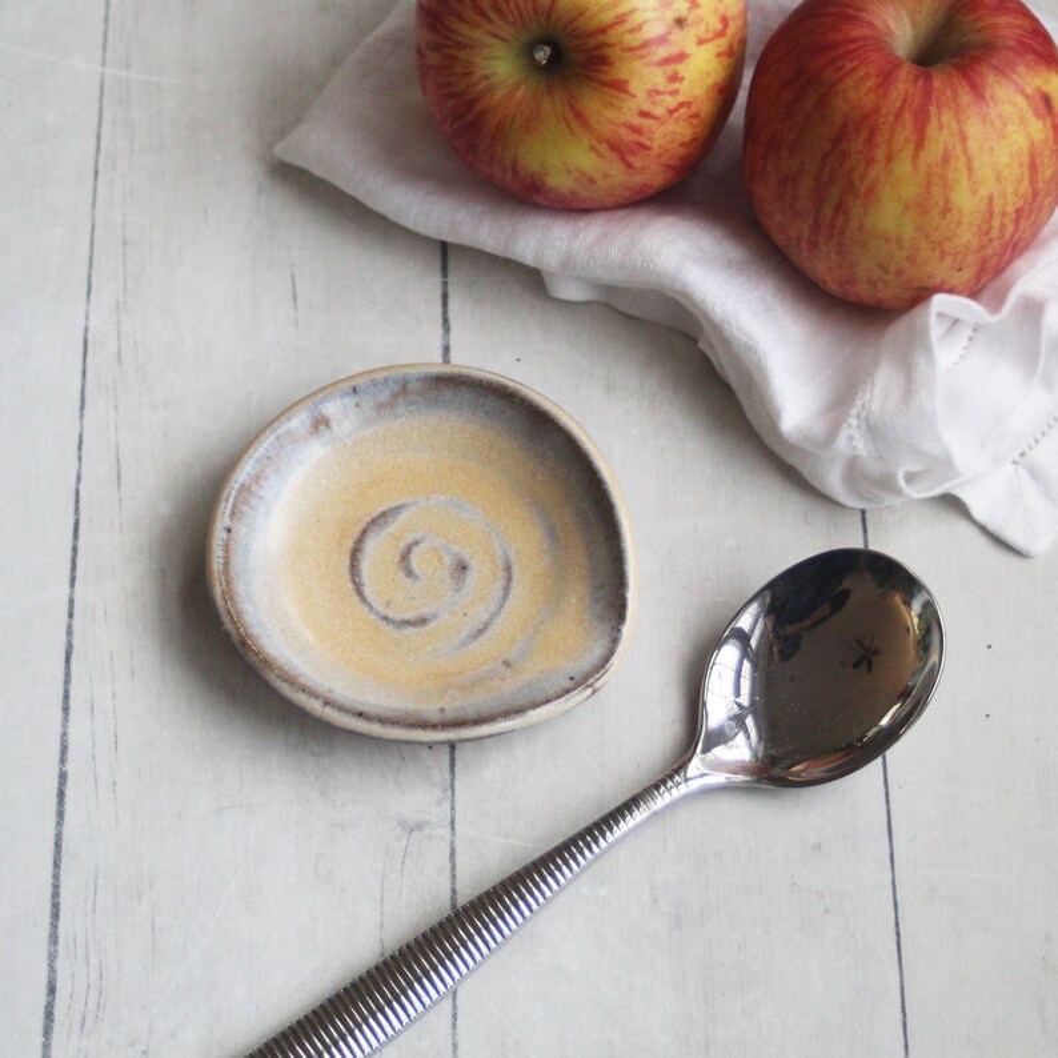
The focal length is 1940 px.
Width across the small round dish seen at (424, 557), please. 4 in
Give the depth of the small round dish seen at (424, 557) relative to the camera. 18 in
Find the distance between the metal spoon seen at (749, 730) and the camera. 17 in
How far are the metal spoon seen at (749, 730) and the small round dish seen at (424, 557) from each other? 3 in
